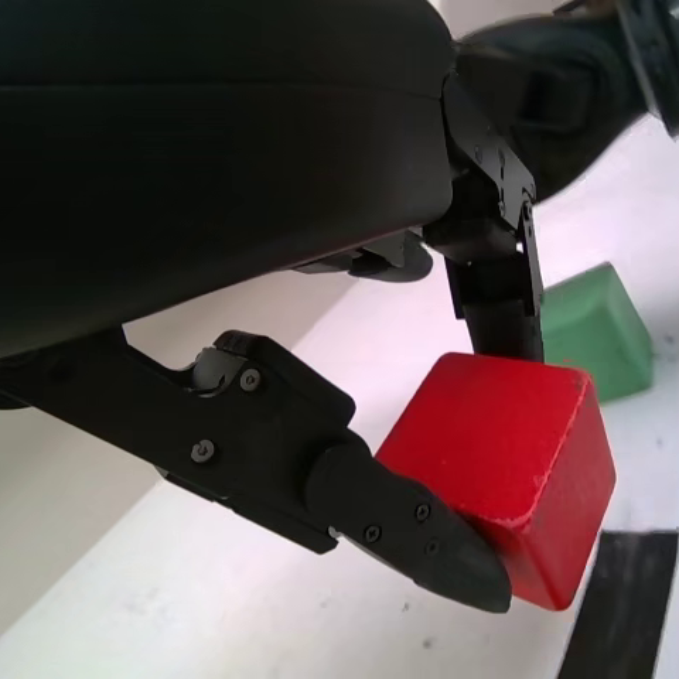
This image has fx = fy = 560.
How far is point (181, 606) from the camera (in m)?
0.335
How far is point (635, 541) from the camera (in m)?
0.194
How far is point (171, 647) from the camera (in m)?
0.306
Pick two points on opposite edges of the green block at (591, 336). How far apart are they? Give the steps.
Physical span: about 6.3 cm
Edge pixels: (566, 280), (620, 397)
Span in the image = sqrt((620 - 566)^2 + (397 - 280)^2) = 129 px
